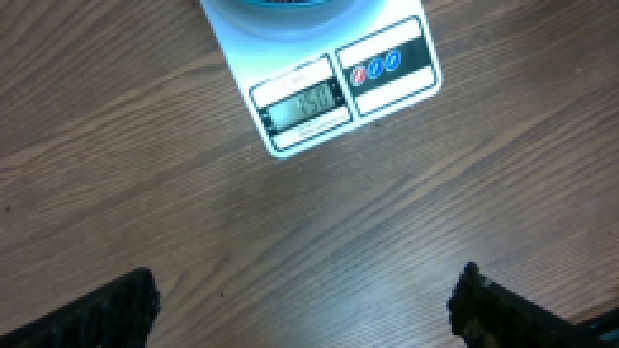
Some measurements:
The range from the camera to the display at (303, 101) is 0.252 m.
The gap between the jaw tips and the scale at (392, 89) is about 0.200 m.
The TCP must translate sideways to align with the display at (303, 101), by 0.006 m to the left.
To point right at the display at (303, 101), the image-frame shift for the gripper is up.
